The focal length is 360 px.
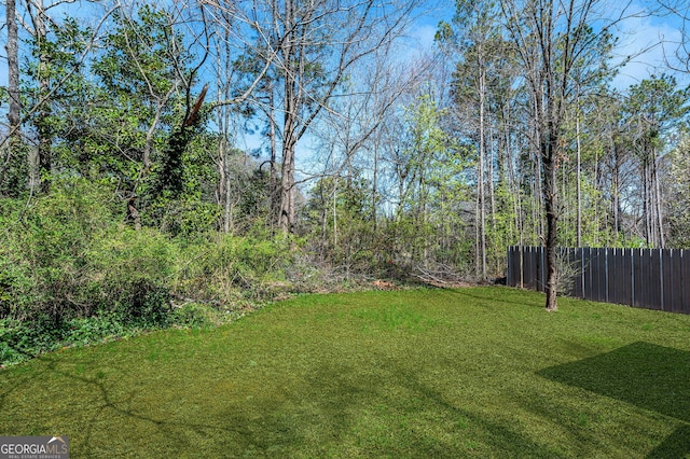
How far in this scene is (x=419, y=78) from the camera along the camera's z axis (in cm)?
1184

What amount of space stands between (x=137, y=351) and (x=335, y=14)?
547 centimetres

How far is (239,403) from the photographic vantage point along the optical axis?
2.77 metres

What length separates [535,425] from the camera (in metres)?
2.40

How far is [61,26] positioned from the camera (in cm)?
791

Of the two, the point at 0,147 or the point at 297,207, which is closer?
the point at 0,147

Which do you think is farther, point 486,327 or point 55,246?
point 486,327

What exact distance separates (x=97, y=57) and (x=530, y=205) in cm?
1465

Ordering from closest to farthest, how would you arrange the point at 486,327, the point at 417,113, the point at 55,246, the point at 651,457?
the point at 651,457
the point at 55,246
the point at 486,327
the point at 417,113

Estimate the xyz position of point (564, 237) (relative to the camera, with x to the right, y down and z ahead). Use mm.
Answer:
(7917, 292, 13023)

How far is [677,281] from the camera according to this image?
20.7 ft

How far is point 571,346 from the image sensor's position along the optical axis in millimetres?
4266

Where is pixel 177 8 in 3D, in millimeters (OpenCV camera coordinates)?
(-1927, -2547, 4148)

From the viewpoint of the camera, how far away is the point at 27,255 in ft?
13.4

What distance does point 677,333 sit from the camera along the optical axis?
16.1 ft

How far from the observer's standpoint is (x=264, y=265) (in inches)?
279

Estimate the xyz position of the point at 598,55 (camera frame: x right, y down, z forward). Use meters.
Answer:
(5.83, -4.00, 8.28)

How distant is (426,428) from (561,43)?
700cm

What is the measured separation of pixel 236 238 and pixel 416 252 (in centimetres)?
549

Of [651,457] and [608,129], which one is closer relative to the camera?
[651,457]

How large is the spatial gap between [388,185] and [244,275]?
26.7ft

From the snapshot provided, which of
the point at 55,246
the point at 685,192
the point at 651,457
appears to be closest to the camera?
the point at 651,457

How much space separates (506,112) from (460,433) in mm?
13444
